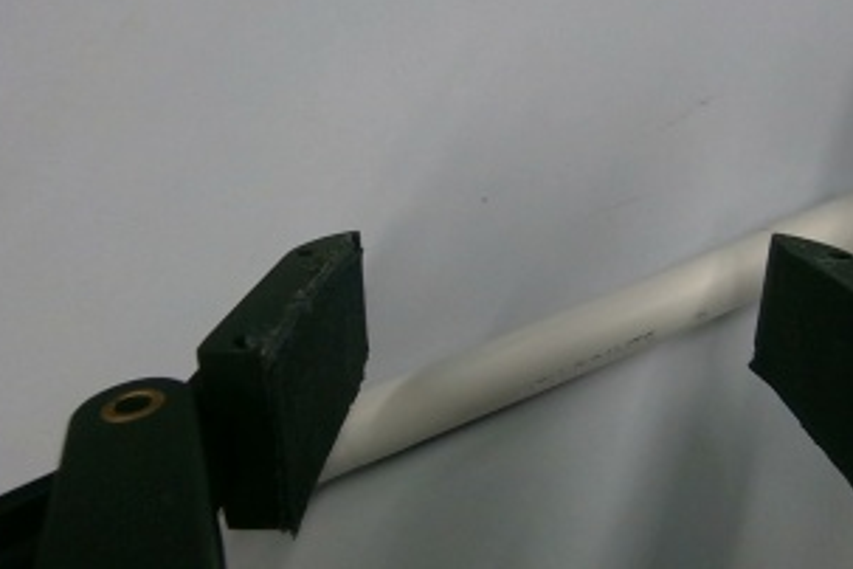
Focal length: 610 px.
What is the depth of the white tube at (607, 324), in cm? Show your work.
Actual size ≈ 1.2 cm
Opposite edges: (597, 300), (621, 357)
Size in the image = √((621 − 597)² + (357 − 300)²) = 62 px
Depth = focal length × actual size ÷ size in the image = 610 × 1.2 ÷ 62 = 11.8 cm
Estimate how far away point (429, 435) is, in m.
0.117
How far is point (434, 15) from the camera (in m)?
0.173
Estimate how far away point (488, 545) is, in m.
0.111
